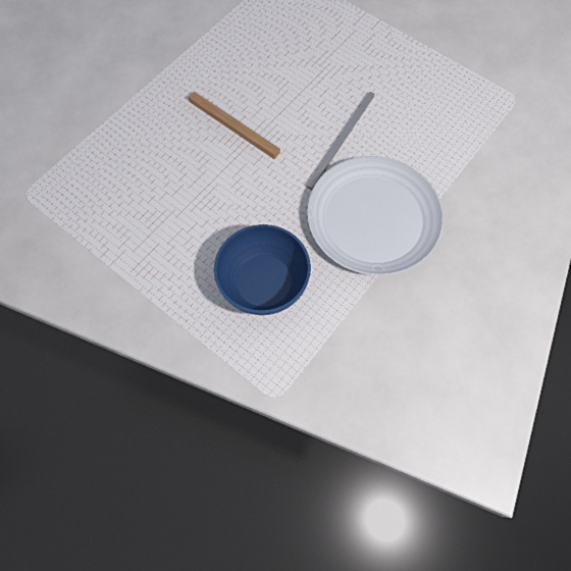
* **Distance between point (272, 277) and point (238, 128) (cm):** 23
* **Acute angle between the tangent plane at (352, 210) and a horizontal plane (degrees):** 0
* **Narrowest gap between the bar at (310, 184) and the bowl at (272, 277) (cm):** 10
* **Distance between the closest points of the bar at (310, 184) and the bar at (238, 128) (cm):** 6
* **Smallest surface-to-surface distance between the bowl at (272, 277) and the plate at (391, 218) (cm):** 3
